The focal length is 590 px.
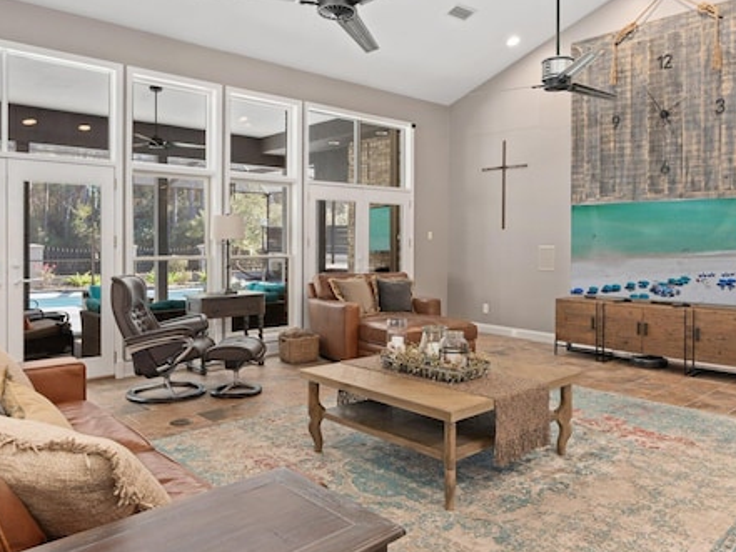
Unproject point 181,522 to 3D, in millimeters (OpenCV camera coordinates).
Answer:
(-395, 522, 1273)

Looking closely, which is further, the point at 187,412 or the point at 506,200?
the point at 506,200

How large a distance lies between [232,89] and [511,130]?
3810 mm

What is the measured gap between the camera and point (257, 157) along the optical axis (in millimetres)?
6767

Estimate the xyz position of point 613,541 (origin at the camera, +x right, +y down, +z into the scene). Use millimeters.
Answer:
(1075, 1158, 2589)

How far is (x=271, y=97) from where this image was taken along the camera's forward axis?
22.0ft

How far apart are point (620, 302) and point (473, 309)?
2476 millimetres

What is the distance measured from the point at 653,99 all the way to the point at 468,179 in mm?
2795

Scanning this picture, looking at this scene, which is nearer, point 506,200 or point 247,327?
point 247,327

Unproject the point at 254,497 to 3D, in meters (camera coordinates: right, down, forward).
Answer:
(-0.26, 0.52, 1.39)

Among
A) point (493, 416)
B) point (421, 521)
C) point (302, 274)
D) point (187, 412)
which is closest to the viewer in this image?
point (421, 521)

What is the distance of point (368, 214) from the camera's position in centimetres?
791

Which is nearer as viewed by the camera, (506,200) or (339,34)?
(339,34)

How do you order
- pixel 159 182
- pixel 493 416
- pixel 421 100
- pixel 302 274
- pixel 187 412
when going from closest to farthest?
1. pixel 493 416
2. pixel 187 412
3. pixel 159 182
4. pixel 302 274
5. pixel 421 100

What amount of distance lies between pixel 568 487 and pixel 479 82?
254 inches

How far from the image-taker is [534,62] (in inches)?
302

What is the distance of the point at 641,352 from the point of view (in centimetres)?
620

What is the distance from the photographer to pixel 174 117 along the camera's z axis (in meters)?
6.12

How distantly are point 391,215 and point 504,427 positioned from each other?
542 centimetres

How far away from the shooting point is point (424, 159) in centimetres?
850

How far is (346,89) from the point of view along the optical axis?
24.6ft

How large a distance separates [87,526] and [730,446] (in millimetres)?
3888

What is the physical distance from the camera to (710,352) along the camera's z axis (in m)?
5.75
